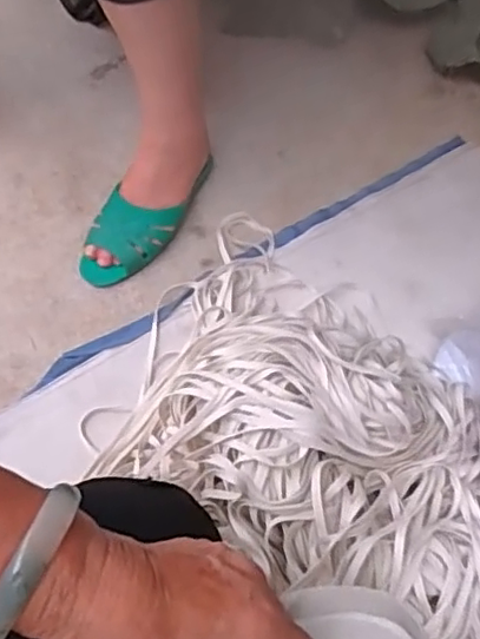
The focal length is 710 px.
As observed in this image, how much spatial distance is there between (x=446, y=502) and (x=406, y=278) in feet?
0.938

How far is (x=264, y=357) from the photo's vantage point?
0.713 m

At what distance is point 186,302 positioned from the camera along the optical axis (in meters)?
0.859

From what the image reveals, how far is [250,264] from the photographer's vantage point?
2.870ft

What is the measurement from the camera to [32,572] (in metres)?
0.259

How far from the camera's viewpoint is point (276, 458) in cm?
64.4

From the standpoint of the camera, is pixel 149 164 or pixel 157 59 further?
pixel 149 164

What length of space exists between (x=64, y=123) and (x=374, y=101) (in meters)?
0.448

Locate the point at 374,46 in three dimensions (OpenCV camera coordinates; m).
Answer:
(0.191, -0.394, 1.022)

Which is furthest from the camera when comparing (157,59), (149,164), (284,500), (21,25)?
(21,25)

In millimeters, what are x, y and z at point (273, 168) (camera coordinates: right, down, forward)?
(43, -204, 949)

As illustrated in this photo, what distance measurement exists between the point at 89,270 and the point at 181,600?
0.653m

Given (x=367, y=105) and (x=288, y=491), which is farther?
(x=367, y=105)

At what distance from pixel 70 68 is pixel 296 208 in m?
0.430

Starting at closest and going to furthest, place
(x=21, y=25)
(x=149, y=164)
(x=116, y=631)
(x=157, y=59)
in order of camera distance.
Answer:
1. (x=116, y=631)
2. (x=157, y=59)
3. (x=149, y=164)
4. (x=21, y=25)

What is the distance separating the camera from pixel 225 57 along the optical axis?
982mm

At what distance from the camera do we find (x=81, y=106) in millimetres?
1040

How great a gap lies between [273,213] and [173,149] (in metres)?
0.165

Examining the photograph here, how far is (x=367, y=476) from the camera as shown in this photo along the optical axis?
0.697 meters

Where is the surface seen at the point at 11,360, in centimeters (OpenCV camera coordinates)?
(-27.4, 4.7, 83.7)

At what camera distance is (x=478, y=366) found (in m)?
0.775

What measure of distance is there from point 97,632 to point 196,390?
1.468 ft

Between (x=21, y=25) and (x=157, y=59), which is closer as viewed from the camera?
(x=157, y=59)
